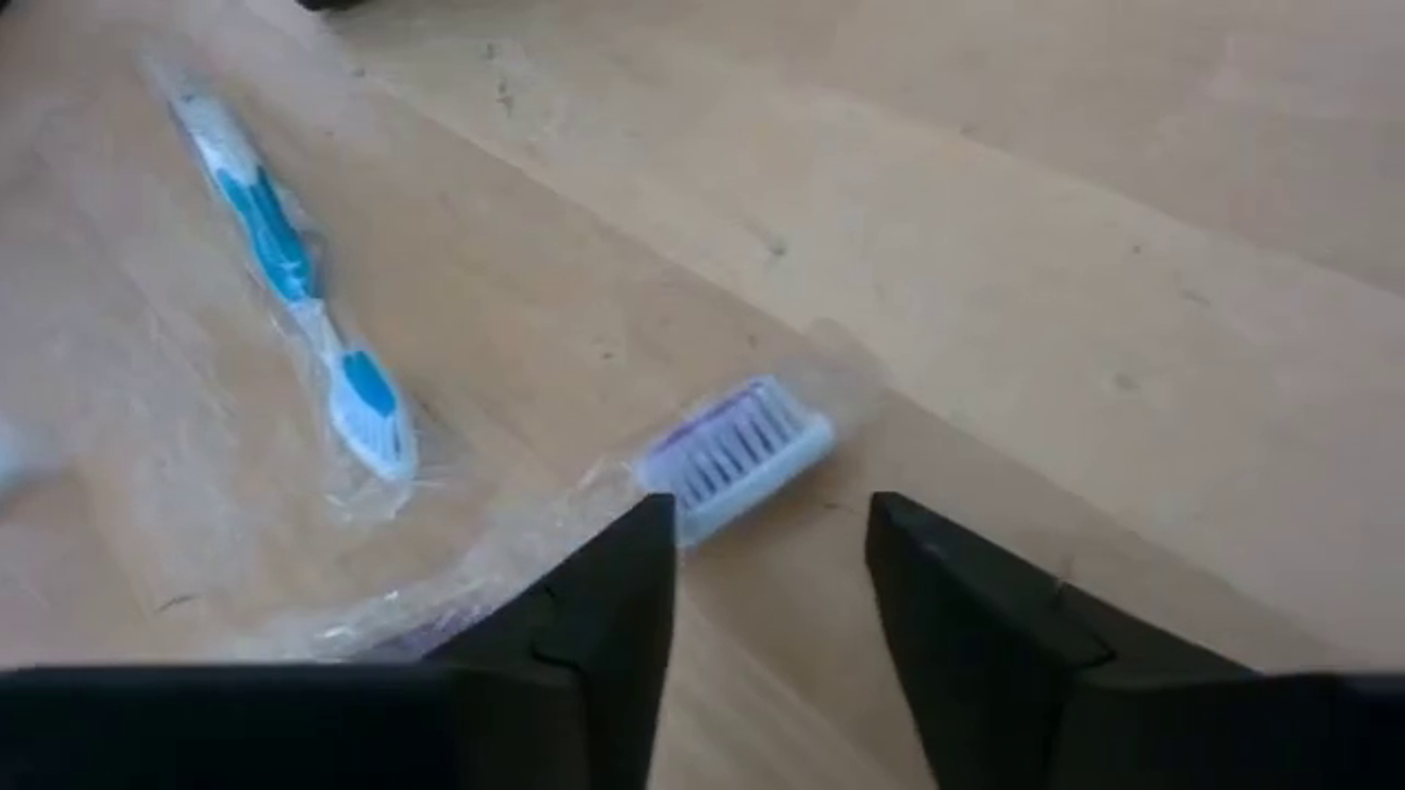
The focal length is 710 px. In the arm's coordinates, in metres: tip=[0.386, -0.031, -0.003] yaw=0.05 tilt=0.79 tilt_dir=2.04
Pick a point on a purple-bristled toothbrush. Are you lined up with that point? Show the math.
Purple-bristled toothbrush: pixel (736, 446)
Spot straight below the gripper: (781, 525)
Offset right in the picture ≈ -0.006 m
Offset up in the picture ≈ 0.012 m
Picture right, in the arm's axes = (cos(yaw), sin(yaw)) = (cos(0.05), sin(0.05)) = (0.999, 0.050)
Picture up, in the arm's axes = (-sin(yaw), cos(yaw)) = (-0.050, 0.999)
Move = offset right * picture right + offset up * picture up = -0.006 * (0.999, 0.050) + 0.012 * (-0.050, 0.999) = (-0.007, 0.012) m
Target = tip + move = (0.386, -0.031) + (-0.007, 0.012) = (0.379, -0.019) m
Length of the move = sqrt((-0.007)^2 + 0.012^2) = 0.014 m
Lined up (within 0.02 m)? 0.014 < 0.02, so yes
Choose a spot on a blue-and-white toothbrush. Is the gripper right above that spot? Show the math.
Blue-and-white toothbrush: pixel (297, 277)
Spot straight below the gripper: (781, 525)
Offset right in the picture ≈ -0.115 m
Offset up in the picture ≈ 0.066 m
Picture right, in the arm's axes = (cos(yaw), sin(yaw)) = (cos(0.05), sin(0.05)) = (0.999, 0.050)
Picture up, in the arm's axes = (-sin(yaw), cos(yaw)) = (-0.050, 0.999)
Move = offset right * picture right + offset up * picture up = -0.115 * (0.999, 0.050) + 0.066 * (-0.050, 0.999) = (-0.118, 0.060) m
Target = tip + move = (0.386, -0.031) + (-0.118, 0.060) = (0.268, 0.029) m
Length of the move = sqrt((-0.118)^2 + 0.060^2) = 0.132 m
Lined up (within 0.02 m)? 0.132 >= 0.02, so no
